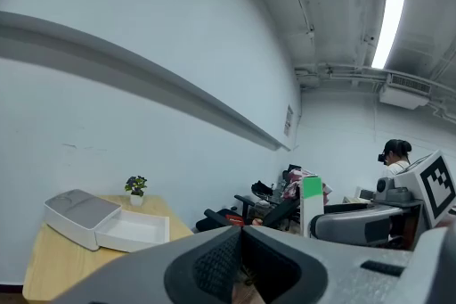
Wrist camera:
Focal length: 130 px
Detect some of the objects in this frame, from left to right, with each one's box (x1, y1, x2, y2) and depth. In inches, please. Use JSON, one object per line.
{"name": "small potted plant", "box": [125, 176, 147, 206], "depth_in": 22.3}
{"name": "black office chair", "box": [196, 195, 300, 232], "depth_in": 32.6}

